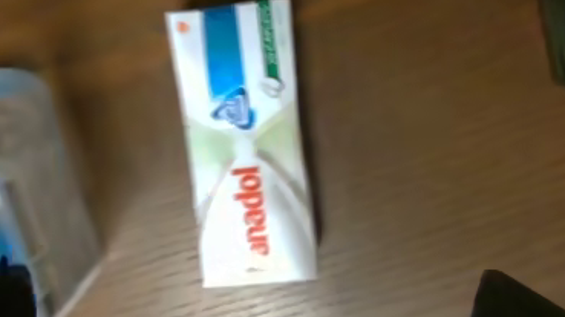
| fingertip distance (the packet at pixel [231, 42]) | 13cm. |
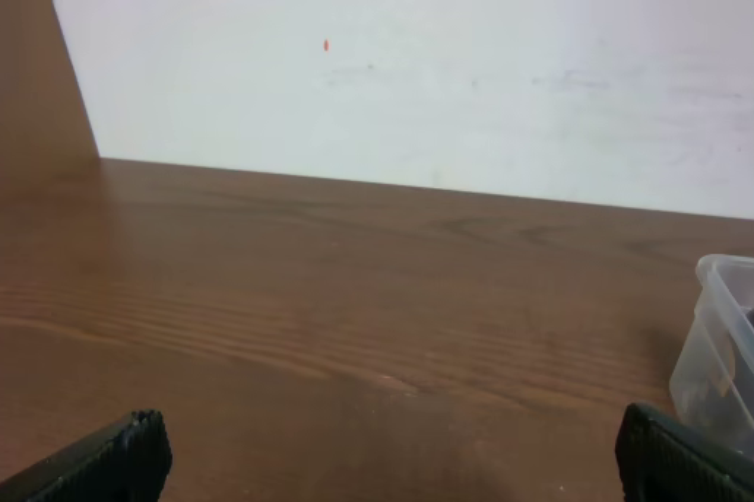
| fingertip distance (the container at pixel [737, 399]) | 24cm. |
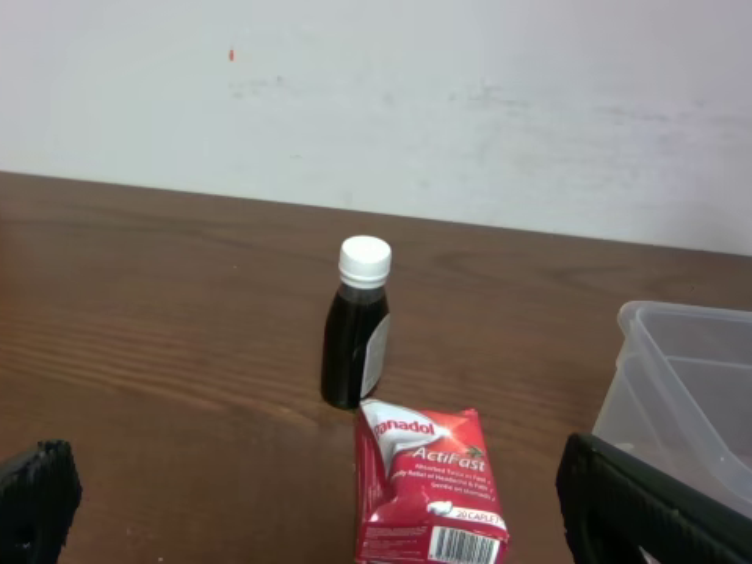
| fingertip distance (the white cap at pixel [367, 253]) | 21cm. |
